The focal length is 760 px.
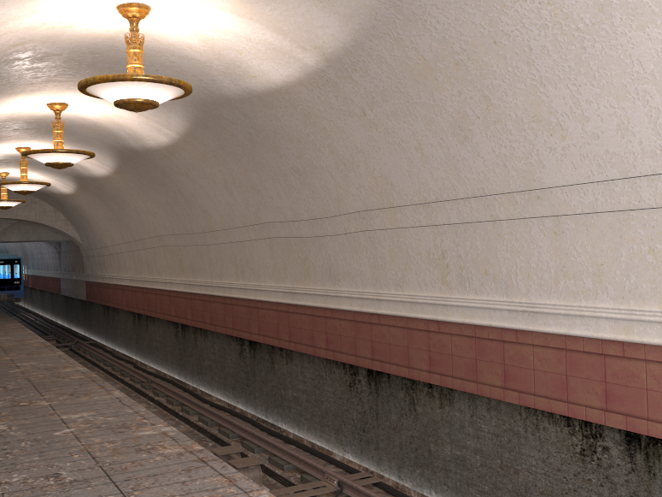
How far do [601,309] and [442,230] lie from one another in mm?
2088

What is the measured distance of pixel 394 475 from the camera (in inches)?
349

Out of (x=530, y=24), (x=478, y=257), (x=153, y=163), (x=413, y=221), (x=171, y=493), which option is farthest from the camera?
(x=153, y=163)

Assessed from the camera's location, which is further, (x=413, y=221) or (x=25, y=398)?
(x=25, y=398)

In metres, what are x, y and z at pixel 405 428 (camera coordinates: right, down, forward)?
(0.85, 2.04, 8.61)

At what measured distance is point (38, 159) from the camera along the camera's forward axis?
36.4 feet

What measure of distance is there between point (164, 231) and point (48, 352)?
3.42m

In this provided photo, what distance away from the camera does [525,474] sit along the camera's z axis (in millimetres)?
6828

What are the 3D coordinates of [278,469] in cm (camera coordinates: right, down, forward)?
(-66, 280, 968)

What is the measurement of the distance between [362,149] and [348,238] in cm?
153

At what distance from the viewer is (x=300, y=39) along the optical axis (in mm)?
7042

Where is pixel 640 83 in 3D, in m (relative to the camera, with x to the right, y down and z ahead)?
(2.03, -1.08, 4.88)

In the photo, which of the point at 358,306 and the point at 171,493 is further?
the point at 358,306

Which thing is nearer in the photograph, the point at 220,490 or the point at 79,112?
the point at 220,490

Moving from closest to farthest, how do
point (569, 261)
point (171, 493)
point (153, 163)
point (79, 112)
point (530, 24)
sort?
point (530, 24) < point (171, 493) < point (569, 261) < point (79, 112) < point (153, 163)

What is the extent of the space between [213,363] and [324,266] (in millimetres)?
5412

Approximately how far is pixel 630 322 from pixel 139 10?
196 inches

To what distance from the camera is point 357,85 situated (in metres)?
7.26

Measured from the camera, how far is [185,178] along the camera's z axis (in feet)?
43.1

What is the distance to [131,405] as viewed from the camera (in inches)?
352

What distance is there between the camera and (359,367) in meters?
9.53

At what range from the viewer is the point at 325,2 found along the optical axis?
622 cm

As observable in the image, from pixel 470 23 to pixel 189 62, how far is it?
13.1 ft
